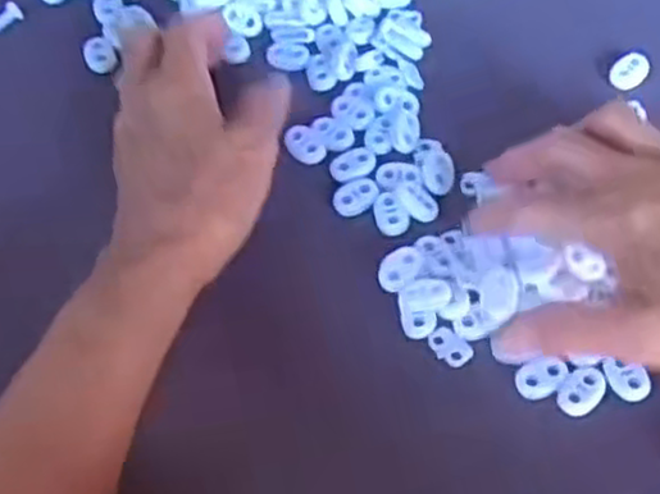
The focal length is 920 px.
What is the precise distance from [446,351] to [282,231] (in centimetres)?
9.9

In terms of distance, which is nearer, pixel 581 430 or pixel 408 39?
pixel 581 430

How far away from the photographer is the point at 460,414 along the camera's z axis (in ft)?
1.24

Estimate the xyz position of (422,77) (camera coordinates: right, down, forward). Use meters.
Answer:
(0.047, -0.086, 0.468)

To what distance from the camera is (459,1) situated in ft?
1.64

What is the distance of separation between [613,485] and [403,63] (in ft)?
0.77

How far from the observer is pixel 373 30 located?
483 mm

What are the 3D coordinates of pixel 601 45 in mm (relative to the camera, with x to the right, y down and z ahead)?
(142, -105, 475)

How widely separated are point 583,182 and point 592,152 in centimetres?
1.4

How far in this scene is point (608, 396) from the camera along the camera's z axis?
36.6 centimetres

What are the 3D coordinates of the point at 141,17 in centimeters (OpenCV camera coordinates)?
(-10.1, -12.4, 50.7)

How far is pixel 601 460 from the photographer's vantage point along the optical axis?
35.4 cm

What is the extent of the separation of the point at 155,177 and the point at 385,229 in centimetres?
10.5

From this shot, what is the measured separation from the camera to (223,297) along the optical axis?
1.381ft

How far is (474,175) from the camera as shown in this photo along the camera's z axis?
0.43m

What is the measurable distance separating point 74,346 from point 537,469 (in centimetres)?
18.2

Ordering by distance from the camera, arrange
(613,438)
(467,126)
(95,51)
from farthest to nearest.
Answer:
(95,51) → (467,126) → (613,438)

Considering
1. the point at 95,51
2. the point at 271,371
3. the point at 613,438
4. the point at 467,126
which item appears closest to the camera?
the point at 613,438

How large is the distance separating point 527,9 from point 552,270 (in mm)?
179

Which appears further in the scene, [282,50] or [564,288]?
[282,50]

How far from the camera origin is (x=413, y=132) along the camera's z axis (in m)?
0.45

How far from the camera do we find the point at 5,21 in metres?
0.52
